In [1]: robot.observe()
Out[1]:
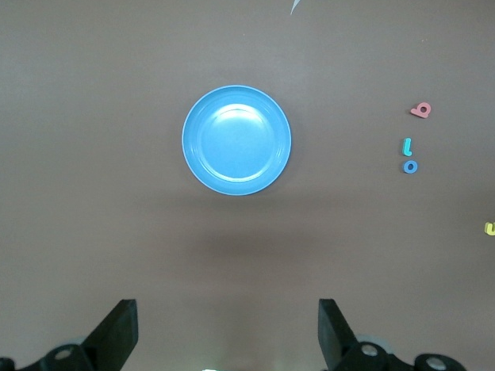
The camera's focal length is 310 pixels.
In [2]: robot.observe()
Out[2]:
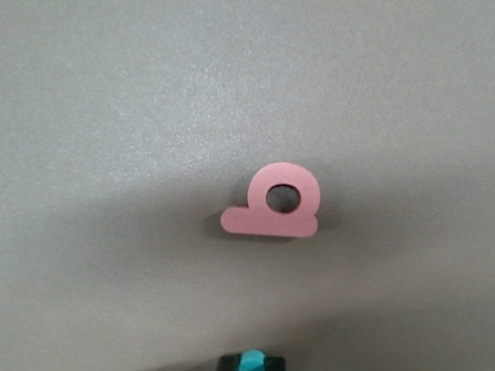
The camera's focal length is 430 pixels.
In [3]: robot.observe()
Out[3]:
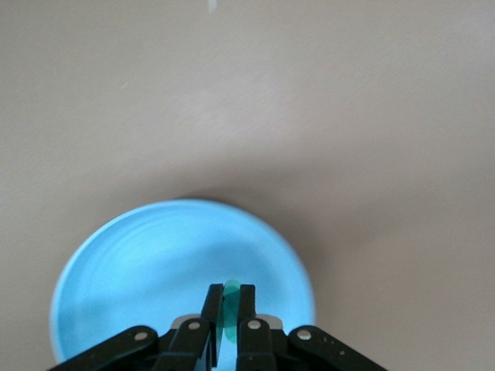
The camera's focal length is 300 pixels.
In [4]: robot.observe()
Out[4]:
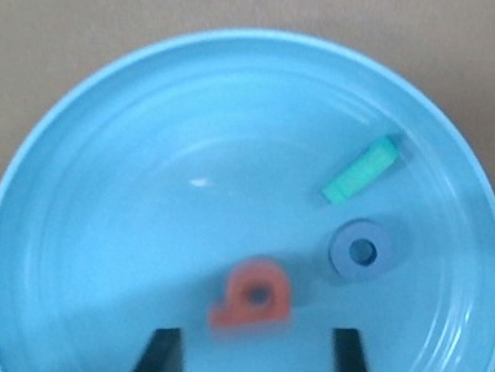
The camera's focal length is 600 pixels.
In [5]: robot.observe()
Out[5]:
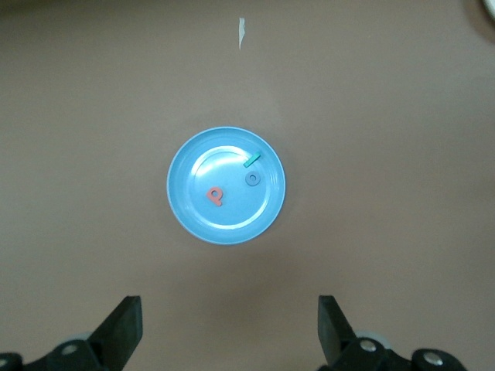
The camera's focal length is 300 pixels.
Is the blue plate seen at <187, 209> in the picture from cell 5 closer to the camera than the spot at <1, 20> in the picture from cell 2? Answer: No.
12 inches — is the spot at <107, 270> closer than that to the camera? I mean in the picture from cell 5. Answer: No.
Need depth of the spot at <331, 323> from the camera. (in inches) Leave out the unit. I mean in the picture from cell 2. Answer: 6.0
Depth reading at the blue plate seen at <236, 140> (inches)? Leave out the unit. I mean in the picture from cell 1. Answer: 22.5
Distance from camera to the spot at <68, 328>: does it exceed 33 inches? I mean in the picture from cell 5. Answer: No.
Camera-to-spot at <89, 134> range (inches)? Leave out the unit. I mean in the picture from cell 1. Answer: 23.2
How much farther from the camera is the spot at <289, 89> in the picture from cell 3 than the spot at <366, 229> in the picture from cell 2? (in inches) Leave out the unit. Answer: 3.3
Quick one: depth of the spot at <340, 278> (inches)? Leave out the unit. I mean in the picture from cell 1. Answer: 24.2
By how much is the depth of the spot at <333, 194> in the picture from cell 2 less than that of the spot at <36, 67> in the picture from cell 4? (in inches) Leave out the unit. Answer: 3.4
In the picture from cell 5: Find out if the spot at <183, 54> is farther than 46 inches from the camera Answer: No.
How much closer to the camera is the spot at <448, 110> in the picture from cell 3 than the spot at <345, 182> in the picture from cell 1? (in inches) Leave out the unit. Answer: 13.1
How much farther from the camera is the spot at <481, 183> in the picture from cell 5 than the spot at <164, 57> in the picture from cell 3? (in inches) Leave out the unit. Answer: 12.8
